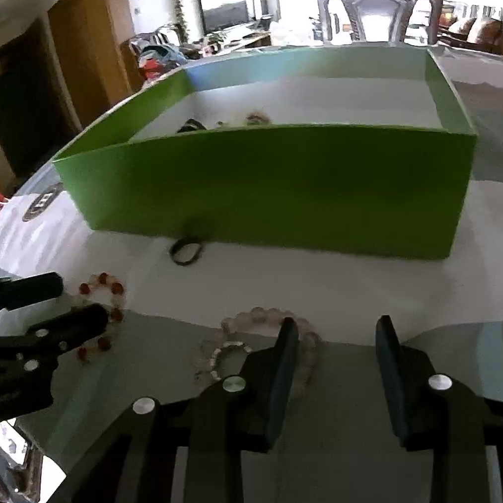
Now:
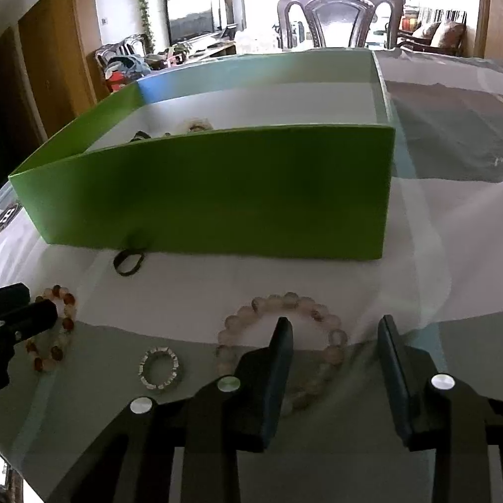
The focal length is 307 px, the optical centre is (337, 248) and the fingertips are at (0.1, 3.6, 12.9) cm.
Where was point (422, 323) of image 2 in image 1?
[485, 322]
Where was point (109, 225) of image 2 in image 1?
[161, 212]
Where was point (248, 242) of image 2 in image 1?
[319, 236]
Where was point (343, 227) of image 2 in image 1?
[417, 226]
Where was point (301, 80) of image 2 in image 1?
[357, 75]
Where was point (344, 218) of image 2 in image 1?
[418, 218]
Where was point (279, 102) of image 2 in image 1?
[337, 97]
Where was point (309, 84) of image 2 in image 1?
[366, 80]
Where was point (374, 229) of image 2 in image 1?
[446, 230]
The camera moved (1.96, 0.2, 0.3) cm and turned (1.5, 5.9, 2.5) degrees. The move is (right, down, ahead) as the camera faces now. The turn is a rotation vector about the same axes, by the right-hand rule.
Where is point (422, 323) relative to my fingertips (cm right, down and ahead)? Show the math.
Same point in image 1: (485, 322)
Lens distortion: too large to triangulate
Depth ~ 13.6 cm
Right of the camera ~ 4.0 cm
Down from the camera ~ 3.5 cm
Offset = (right, down, depth) - fingertips = (4.0, 3.5, 13.6) - (0.1, 3.6, 12.9) = (3.9, -0.1, 0.7) cm
Between the fingers? maybe
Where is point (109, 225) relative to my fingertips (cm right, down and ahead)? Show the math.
Same point in image 1: (161, 212)
Lens distortion: too large to triangulate
Depth ~ 15.3 cm
Right of the camera ~ -14.3 cm
Down from the camera ~ -1.5 cm
Offset = (right, down, depth) - fingertips = (-14.3, -1.5, 15.3) - (0.1, 3.6, 12.9) = (-14.4, -5.1, 2.4) cm
Between the fingers? no
